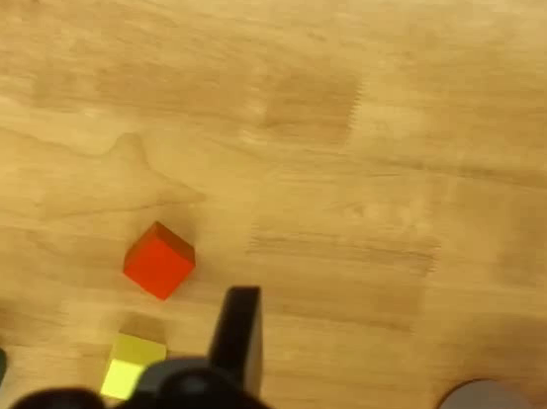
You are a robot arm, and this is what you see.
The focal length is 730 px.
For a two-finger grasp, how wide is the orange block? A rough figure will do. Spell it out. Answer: Thirty-seven millimetres
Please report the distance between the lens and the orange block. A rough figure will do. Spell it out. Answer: Four hundred forty-six millimetres
